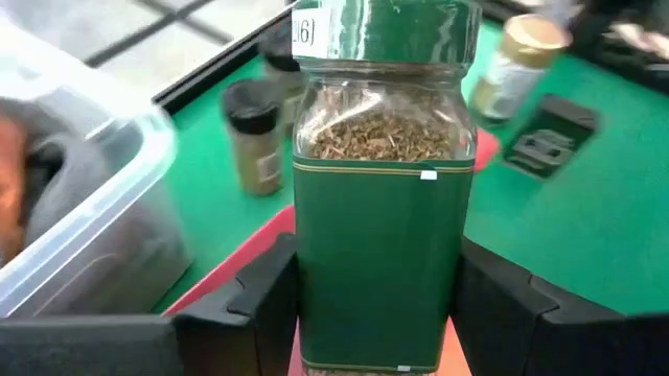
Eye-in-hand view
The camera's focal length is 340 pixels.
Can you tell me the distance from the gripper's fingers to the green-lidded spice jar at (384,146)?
4.6 centimeters
